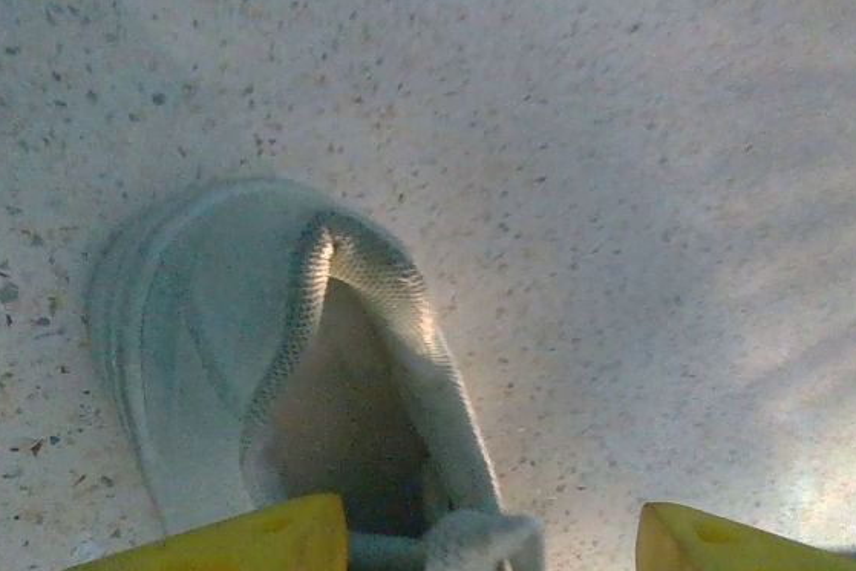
Operator: Right or left: which direction should I push the shoe to close its gap with the photo's centre line? Return JSON.
Robot: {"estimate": "right"}
Operator: Split the photo with one vertical cut so the shoe and the shoelace land in different parts: is the shoe in the right or left part? Return JSON.
Robot: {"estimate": "left"}
Operator: If you scatter-plot the objects' pixel coordinates on matplotlib's default y-up axes without inverting them, which of the shoe or the shoelace is plotted higher? Return JSON.
Robot: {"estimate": "the shoelace"}
